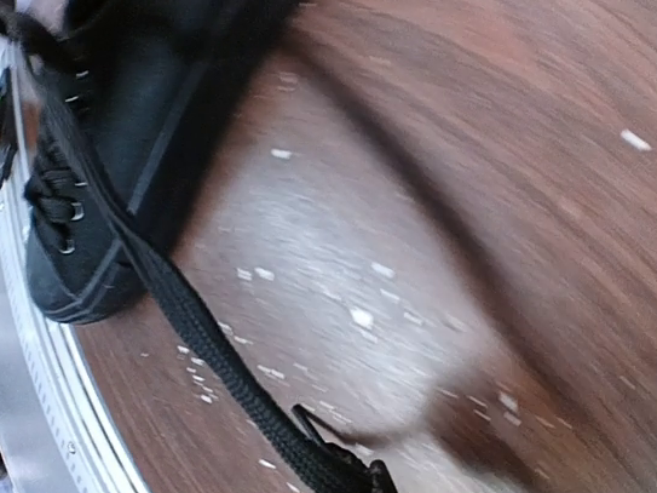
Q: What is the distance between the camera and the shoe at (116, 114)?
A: From where the picture was taken, the shoe at (116, 114) is about 5.1 inches away.
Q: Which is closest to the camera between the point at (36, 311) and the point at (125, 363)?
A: Between the point at (36, 311) and the point at (125, 363), the one more in the foreground is the point at (125, 363).
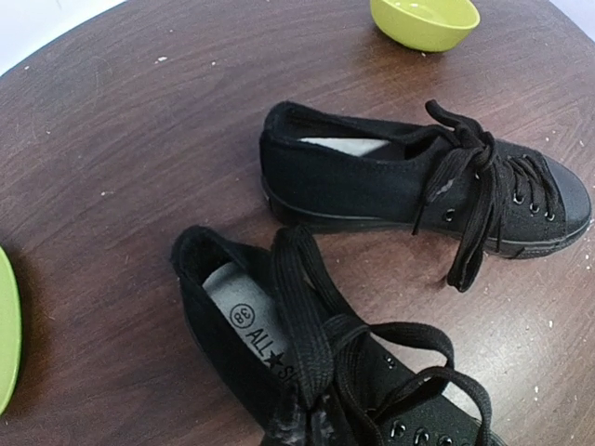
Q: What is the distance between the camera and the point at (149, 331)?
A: From where the picture was taken, the point at (149, 331) is about 6.6 inches away.
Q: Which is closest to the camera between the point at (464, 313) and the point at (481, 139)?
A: Between the point at (464, 313) and the point at (481, 139), the one more in the foreground is the point at (481, 139).
